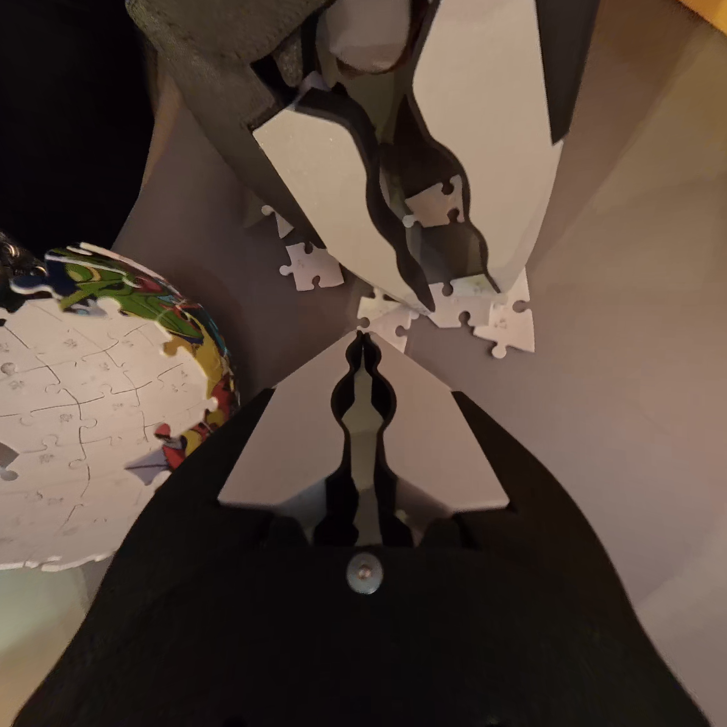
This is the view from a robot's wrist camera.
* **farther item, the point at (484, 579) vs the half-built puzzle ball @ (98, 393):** the half-built puzzle ball @ (98, 393)
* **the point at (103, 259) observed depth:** 11.3cm
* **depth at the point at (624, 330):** 12.3cm
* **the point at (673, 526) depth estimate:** 11.7cm
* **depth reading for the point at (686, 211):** 11.7cm
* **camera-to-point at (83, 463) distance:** 13.4cm
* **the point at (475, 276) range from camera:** 13.9cm
